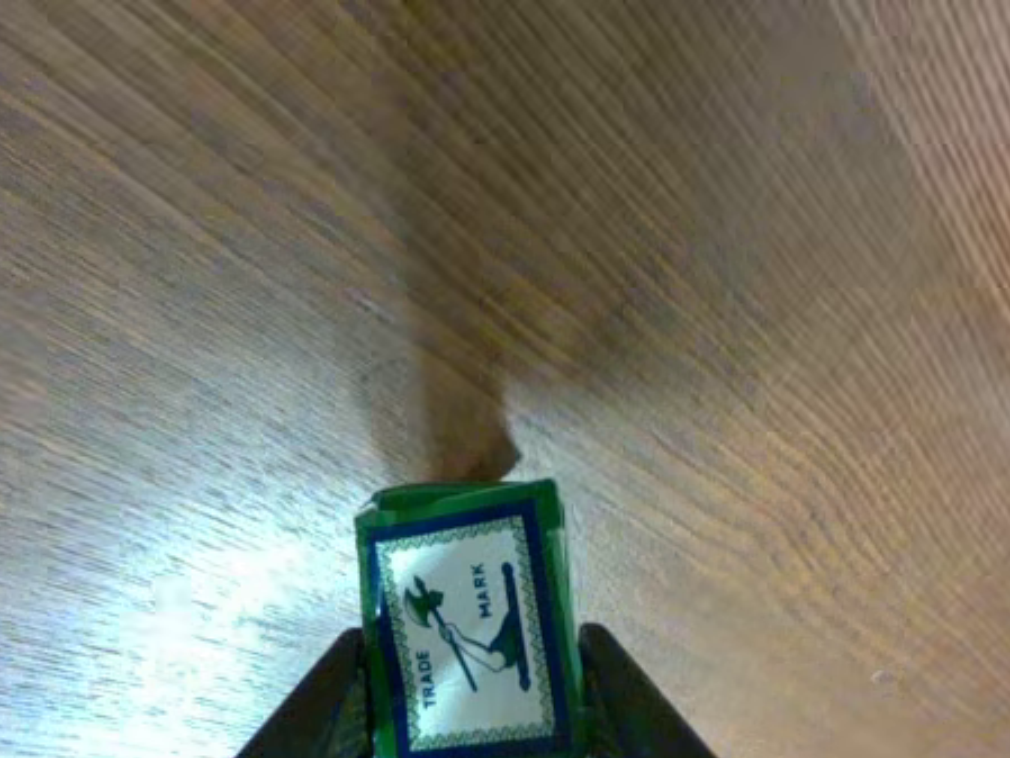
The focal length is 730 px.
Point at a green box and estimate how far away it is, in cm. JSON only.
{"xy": [462, 612], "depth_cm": 8.7}
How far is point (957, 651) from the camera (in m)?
0.310
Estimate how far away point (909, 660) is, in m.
0.303
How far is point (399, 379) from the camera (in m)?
0.155
